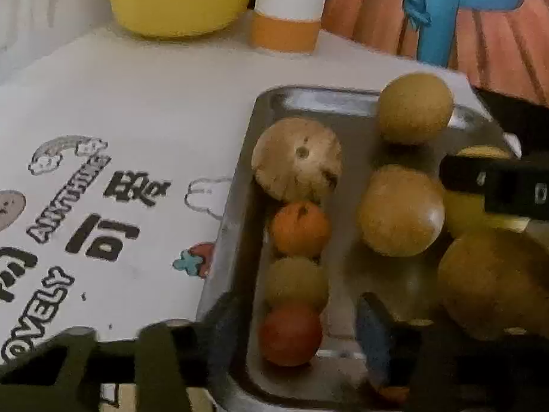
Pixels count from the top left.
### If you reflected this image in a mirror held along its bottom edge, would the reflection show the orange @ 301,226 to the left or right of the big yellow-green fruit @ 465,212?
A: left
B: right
A: left

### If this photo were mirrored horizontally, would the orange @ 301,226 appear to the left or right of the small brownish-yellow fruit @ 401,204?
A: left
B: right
B: right

